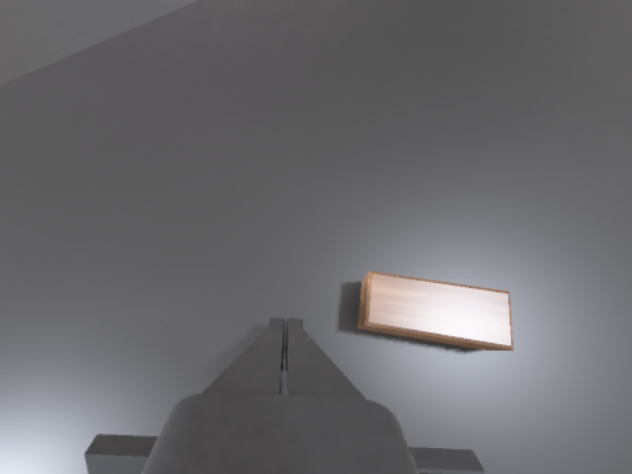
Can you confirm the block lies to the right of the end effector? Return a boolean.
true
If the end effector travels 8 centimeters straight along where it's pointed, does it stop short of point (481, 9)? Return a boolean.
true
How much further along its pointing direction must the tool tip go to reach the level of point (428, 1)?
13.7 centimeters
